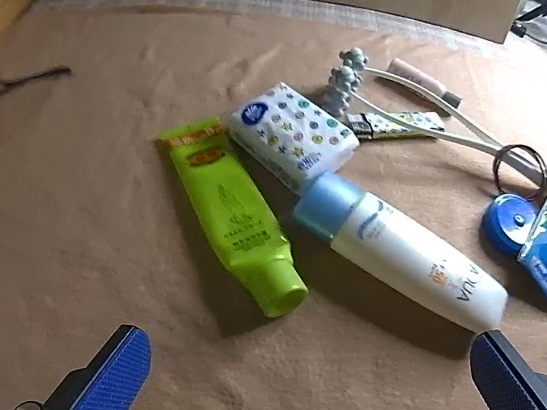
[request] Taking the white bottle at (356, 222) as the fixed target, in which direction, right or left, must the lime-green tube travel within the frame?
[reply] Right
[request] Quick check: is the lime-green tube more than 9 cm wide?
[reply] No
